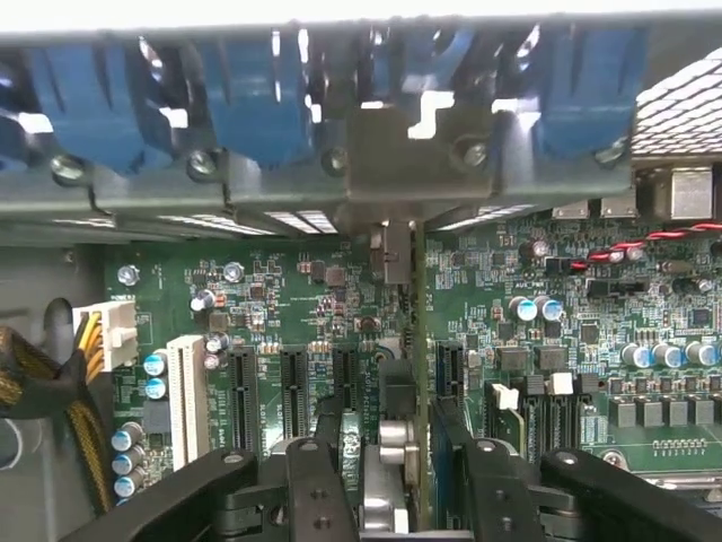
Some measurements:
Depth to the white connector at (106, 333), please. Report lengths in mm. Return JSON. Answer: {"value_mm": 152}
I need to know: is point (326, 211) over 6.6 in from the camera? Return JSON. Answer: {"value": false}
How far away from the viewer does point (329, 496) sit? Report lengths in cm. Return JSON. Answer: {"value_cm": 8.4}
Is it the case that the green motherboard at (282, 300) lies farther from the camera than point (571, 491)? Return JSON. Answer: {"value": true}
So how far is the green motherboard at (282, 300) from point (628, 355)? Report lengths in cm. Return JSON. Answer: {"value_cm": 13.8}
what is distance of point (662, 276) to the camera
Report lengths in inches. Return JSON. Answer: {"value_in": 7.0}
